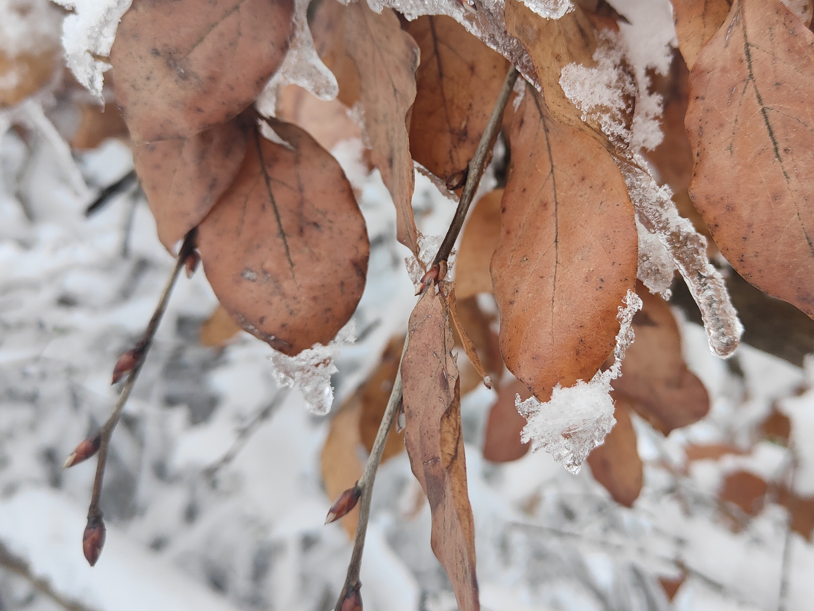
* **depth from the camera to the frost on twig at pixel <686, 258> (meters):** 0.106
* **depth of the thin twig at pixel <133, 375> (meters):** 0.126
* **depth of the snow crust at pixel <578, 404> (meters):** 0.098
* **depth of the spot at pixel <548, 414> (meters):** 0.099
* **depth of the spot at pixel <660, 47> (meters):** 0.131
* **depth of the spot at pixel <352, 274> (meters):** 0.120
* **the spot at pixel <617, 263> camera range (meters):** 0.091
